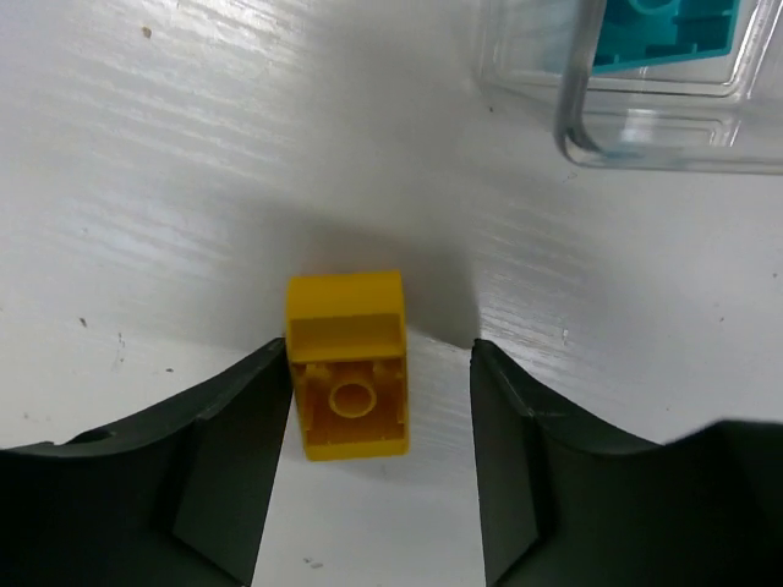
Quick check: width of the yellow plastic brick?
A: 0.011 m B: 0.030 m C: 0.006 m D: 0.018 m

B: 0.030 m

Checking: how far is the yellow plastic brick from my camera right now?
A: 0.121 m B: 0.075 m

A: 0.121 m

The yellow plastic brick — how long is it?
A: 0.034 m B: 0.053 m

B: 0.053 m

